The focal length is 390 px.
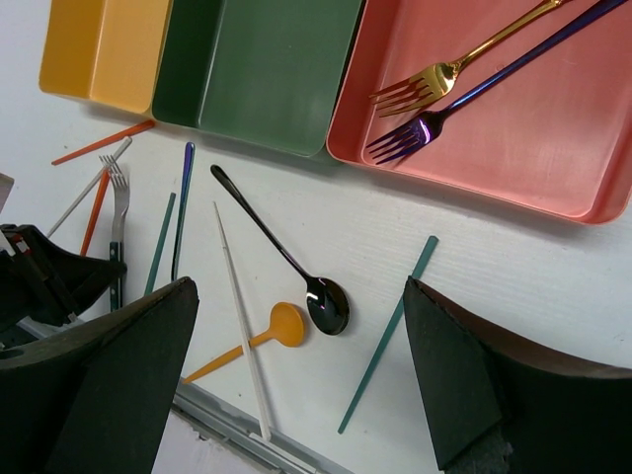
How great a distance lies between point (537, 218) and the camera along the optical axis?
272 millimetres

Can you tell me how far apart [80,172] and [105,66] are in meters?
0.134

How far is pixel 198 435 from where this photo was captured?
1.327 ft

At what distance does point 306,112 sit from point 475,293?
0.211m

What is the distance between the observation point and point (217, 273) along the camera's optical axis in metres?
0.396

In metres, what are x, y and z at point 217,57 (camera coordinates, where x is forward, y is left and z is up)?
(0.389, 0.100, 0.188)

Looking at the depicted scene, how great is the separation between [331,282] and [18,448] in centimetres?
27.9

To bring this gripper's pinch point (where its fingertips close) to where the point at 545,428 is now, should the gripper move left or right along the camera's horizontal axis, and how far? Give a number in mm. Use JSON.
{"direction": "right", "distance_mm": 42}

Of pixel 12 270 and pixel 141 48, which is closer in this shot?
pixel 12 270

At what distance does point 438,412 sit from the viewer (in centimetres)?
10.7

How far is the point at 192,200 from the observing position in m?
0.409

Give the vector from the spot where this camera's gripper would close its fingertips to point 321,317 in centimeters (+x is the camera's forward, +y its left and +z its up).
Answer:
(17.7, -1.1, -4.6)

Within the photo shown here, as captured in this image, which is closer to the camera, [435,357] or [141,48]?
[435,357]

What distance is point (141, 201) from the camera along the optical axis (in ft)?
1.448

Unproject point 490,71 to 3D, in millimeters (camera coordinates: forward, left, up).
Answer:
(284, -129, 127)

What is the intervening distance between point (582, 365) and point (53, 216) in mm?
602

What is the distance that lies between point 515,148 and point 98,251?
46.6cm

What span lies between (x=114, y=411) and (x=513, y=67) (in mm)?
310

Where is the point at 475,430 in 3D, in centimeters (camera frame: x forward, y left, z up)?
(8.3, -3.5, -4.1)

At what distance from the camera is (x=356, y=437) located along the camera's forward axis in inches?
13.14

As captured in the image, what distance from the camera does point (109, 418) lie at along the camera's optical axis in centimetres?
8.6

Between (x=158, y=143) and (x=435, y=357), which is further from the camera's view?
(x=158, y=143)

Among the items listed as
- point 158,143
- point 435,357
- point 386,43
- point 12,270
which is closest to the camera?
point 435,357

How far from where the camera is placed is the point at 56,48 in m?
0.427

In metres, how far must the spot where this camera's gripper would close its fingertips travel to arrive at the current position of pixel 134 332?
0.066

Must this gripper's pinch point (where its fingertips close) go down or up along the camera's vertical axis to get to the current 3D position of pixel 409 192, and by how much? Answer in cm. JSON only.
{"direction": "up", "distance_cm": 5.7}

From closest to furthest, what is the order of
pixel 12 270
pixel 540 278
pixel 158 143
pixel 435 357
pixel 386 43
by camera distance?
pixel 435 357
pixel 540 278
pixel 386 43
pixel 12 270
pixel 158 143
